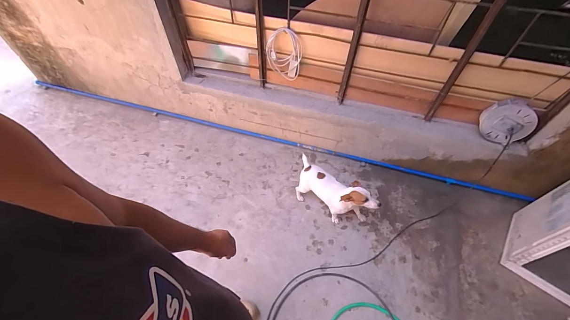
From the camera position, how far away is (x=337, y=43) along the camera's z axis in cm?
141.7

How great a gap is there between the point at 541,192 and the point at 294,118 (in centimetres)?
149.9

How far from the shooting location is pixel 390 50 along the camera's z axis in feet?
4.49

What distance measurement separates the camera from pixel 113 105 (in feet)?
7.00

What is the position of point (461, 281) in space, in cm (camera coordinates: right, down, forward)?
(94.6, 65.1, 143.6)

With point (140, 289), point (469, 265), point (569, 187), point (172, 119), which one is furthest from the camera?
point (172, 119)

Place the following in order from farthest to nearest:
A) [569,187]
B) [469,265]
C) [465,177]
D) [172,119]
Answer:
[172,119] → [465,177] → [469,265] → [569,187]

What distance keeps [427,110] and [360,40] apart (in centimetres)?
57.4

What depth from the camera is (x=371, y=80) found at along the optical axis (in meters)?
1.53

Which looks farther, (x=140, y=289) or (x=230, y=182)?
(x=230, y=182)

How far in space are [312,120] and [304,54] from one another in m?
0.42

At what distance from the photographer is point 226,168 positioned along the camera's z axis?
186.7cm

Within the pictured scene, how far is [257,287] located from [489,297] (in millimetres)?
1195

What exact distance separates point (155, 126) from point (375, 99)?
1.58 meters

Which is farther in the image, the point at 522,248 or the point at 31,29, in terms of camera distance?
the point at 31,29

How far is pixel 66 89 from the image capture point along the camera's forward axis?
7.034ft

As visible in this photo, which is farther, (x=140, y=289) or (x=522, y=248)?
(x=522, y=248)

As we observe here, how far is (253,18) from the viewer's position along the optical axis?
1.44m

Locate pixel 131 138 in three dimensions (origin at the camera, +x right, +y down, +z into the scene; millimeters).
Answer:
(-1132, -158, 1976)

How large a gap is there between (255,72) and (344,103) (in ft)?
2.00

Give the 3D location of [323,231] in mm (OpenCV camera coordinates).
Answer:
(231, 424, 1595)

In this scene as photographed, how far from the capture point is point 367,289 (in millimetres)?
1396

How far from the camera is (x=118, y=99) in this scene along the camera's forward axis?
82.75 inches
